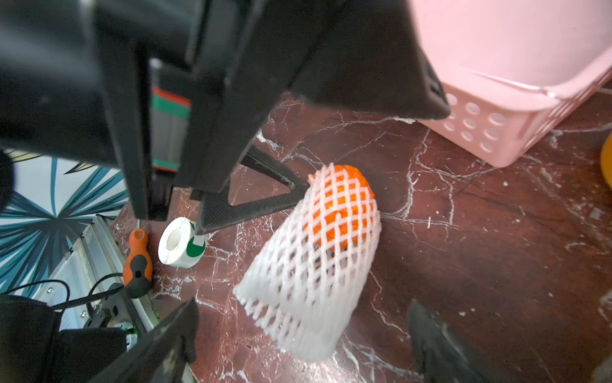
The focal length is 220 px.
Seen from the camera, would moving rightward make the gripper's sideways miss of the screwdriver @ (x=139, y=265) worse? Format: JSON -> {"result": "yes"}
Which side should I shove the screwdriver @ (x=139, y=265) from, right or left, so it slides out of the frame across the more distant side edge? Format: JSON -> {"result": "left"}
